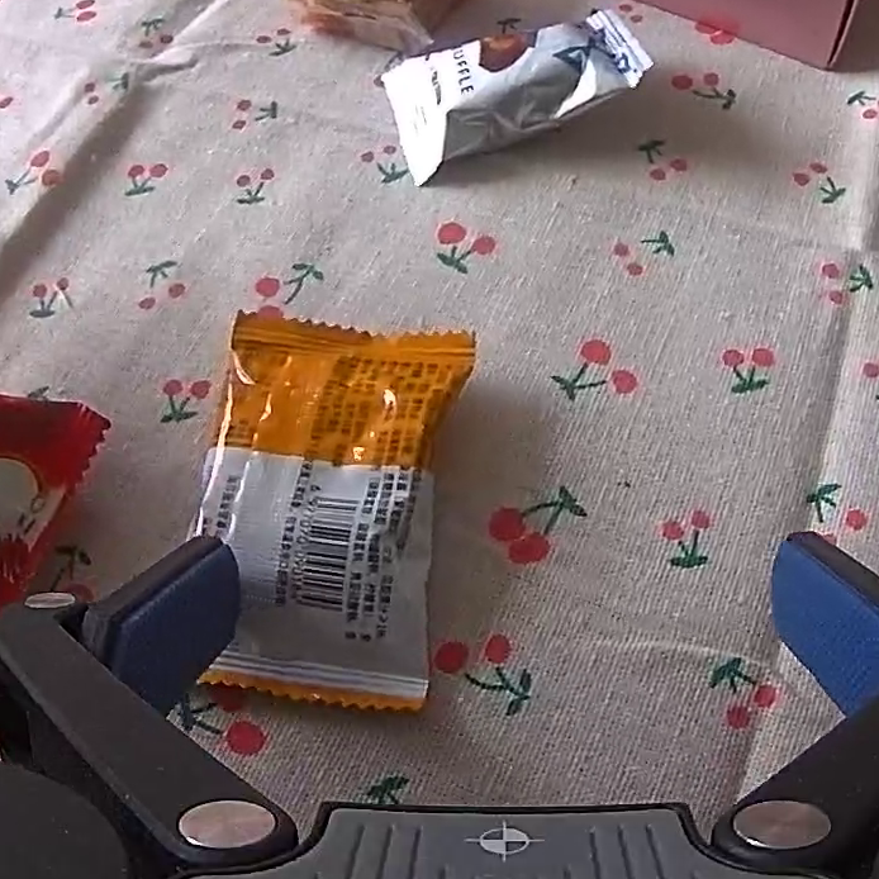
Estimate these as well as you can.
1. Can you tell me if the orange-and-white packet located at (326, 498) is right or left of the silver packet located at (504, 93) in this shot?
left
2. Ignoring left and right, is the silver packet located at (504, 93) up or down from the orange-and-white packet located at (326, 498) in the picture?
up
